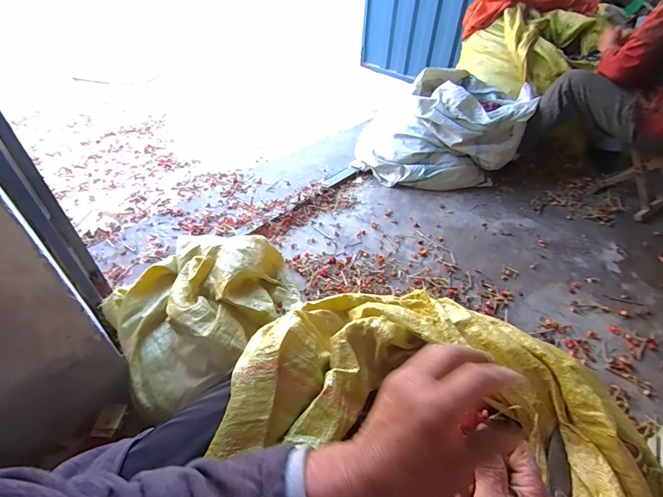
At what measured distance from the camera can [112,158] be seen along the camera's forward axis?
1.937 m

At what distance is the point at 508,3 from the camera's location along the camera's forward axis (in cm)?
171.2

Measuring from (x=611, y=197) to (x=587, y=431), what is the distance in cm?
150.2

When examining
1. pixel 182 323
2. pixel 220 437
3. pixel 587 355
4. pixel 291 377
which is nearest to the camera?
pixel 220 437

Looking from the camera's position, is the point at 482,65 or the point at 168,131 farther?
the point at 168,131

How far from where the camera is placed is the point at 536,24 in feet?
5.427

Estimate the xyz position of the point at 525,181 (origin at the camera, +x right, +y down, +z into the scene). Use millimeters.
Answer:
(920, -319, 1690)

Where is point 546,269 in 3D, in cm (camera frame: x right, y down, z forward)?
(77.7, 7.5, 128.5)

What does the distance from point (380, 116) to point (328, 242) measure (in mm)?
730

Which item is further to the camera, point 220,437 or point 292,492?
point 220,437

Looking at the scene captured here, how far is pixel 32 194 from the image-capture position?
842 millimetres

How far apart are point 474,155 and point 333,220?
0.664 m

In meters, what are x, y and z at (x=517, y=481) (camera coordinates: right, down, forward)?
(0.166, 0.207, 0.317)

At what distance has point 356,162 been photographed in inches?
67.96

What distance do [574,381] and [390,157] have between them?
1295mm

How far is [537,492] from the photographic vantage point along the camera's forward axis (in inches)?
11.94

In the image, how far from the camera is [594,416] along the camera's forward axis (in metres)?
0.434

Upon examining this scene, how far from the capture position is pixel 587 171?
1720mm

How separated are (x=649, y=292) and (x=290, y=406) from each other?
1.355 meters

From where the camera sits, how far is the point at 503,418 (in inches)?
20.20

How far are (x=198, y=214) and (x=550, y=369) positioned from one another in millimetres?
1348

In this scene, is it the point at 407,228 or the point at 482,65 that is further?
the point at 482,65

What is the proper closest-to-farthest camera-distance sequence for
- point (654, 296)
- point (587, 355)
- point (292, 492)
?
point (292, 492) → point (587, 355) → point (654, 296)
